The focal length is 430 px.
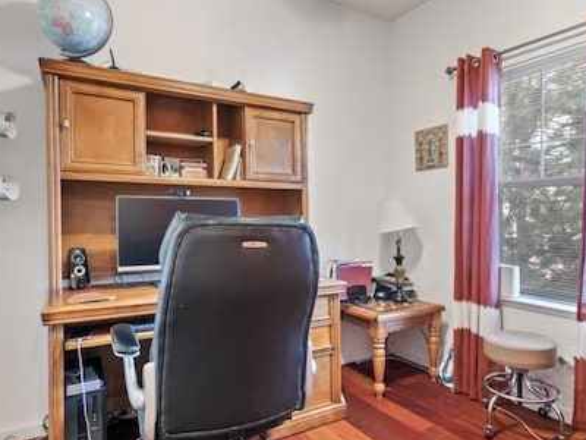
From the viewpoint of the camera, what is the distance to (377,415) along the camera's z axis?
244 centimetres

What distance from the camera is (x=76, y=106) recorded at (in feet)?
6.95

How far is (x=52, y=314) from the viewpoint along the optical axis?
1720mm

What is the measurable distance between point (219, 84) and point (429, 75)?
5.13 ft

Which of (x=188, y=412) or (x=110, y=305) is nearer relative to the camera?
(x=188, y=412)

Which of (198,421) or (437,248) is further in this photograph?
(437,248)

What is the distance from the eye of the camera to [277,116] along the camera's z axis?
2.65 meters

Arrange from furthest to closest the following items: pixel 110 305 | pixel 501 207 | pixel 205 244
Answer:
pixel 501 207 → pixel 110 305 → pixel 205 244

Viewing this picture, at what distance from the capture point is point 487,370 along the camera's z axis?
2.58 m

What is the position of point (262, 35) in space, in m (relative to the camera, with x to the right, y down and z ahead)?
(-0.20, -1.27, 2.96)

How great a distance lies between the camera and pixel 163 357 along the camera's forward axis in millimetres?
1372

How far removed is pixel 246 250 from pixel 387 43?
287cm

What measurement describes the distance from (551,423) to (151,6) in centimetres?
329

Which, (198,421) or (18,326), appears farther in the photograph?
(18,326)

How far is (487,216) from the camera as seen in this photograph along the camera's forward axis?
2.56 m

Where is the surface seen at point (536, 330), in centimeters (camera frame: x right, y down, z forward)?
(144, 65, 243)

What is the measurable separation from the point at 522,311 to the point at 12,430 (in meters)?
2.85

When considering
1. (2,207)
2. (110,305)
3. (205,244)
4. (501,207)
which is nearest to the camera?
(205,244)

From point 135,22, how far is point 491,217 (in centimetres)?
241

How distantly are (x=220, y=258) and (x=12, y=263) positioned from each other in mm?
1508

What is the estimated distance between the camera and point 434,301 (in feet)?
10.1

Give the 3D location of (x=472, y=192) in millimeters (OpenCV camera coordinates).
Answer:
(1150, -173, 2659)

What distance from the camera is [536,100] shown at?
250cm
